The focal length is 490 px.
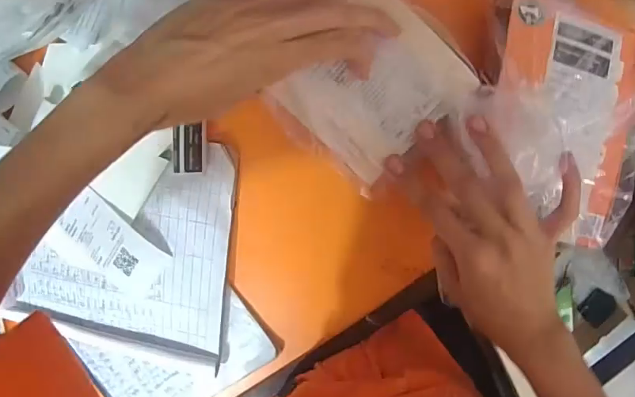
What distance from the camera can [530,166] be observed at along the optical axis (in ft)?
0.92

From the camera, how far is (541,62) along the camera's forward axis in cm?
29.9

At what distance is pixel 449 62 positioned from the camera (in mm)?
311

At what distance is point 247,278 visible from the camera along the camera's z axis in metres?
0.43

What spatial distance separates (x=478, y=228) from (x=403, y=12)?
15.1 cm

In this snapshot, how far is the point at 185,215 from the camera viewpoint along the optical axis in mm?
418

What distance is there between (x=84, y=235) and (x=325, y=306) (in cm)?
23.6

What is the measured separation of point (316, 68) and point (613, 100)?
0.700 ft

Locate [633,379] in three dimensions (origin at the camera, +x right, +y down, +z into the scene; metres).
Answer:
(0.339, 0.182, 0.415)

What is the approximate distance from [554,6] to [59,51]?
0.42m

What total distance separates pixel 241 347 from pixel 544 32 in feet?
1.22

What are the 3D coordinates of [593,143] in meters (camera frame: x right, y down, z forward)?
(0.191, -0.045, 0.303)

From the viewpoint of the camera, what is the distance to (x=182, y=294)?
428 millimetres

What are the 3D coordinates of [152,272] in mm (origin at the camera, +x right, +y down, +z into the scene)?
(-152, 64, 427)

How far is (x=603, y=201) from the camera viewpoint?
31.6cm

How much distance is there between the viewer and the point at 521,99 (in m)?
0.30

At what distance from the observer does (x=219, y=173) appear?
40.8 centimetres

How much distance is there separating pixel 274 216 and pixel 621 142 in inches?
11.34
